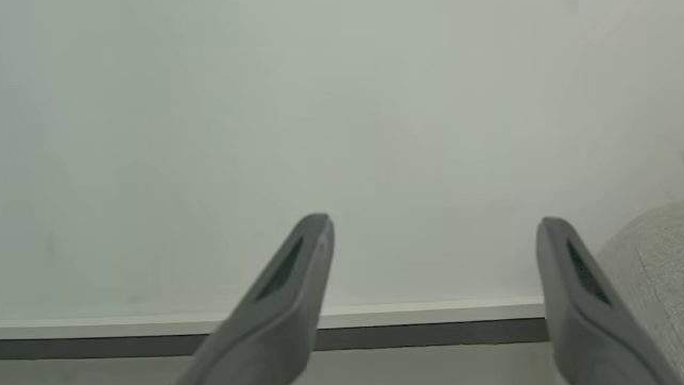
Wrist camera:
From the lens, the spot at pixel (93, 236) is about 27.7 in away.
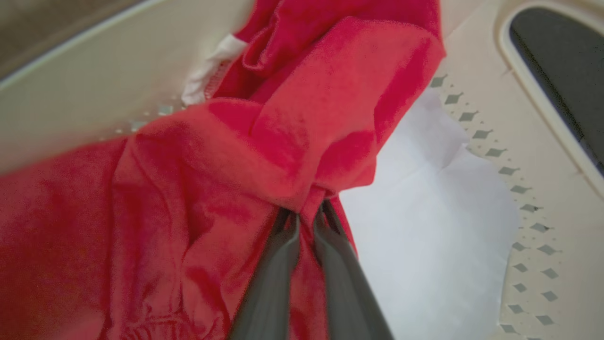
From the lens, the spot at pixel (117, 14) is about 2.8 in away.
